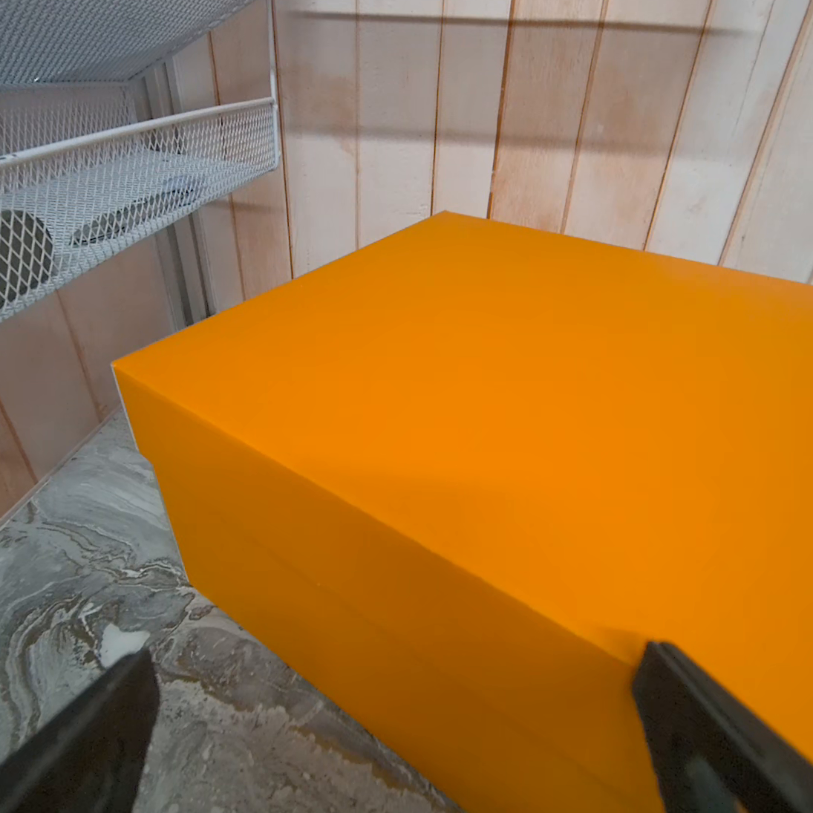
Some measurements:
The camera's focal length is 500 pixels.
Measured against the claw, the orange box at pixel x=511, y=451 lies right.
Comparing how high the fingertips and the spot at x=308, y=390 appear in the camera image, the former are lower.
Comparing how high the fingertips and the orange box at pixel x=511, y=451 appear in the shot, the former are lower.
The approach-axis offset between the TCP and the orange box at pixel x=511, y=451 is 6 centimeters.
